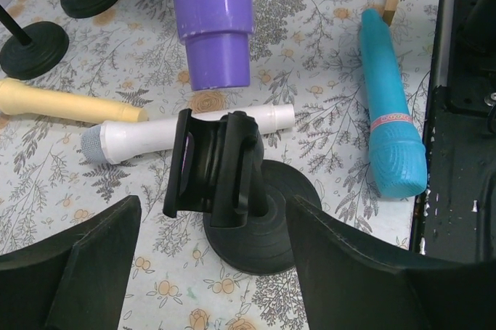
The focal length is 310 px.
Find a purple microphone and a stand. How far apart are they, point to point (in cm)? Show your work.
Purple microphone: pixel (214, 16), depth ~ 11.2 cm
Stand: pixel (35, 48), depth ~ 46.7 cm
Difference across the image ~ 30.0 cm
Depth difference = 46.7 - 11.2 = 35.5 cm
Distance = sqrt(difference across the image**2 + depth difference**2) = sqrt(30.0**2 + 35.5**2) = 46.5 cm
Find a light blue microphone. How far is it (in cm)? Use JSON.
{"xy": [398, 162], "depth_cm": 25.9}
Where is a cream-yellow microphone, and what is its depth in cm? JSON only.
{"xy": [15, 98], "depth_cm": 40.0}
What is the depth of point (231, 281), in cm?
28.4
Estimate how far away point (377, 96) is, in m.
0.304
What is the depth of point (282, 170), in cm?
31.0
